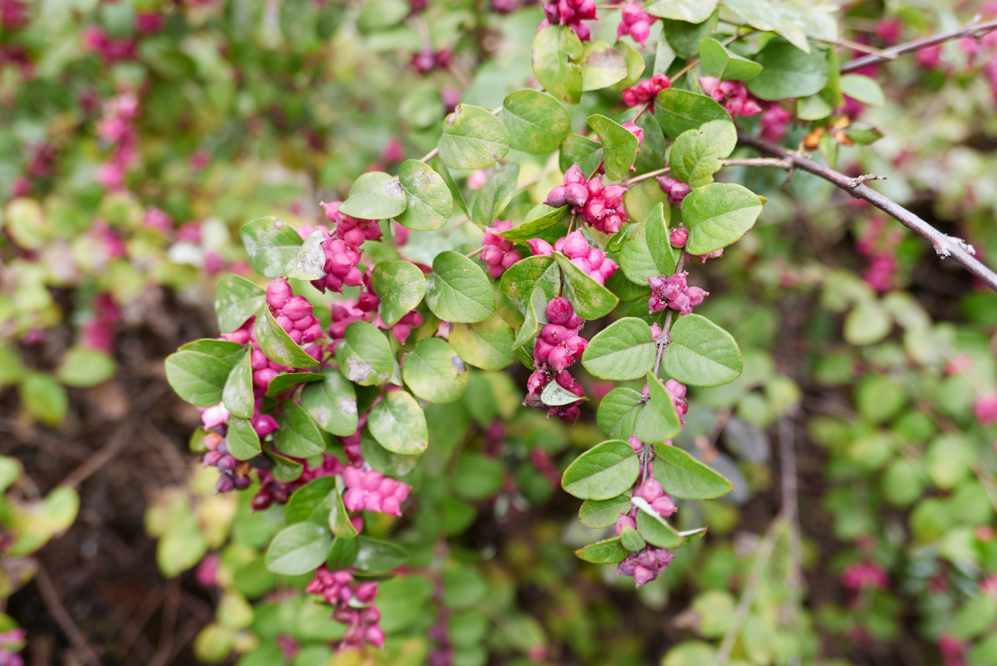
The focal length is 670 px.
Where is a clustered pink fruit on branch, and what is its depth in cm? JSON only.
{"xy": [350, 605], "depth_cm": 23.4}
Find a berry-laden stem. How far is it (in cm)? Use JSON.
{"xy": [668, 323], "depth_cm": 20.3}
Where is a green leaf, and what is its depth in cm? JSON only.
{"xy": [688, 475], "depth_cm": 18.8}
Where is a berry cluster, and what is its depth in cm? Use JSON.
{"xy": [557, 357], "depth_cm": 19.0}
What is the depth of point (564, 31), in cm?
22.3
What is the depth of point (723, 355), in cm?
18.4
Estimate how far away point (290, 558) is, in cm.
22.2
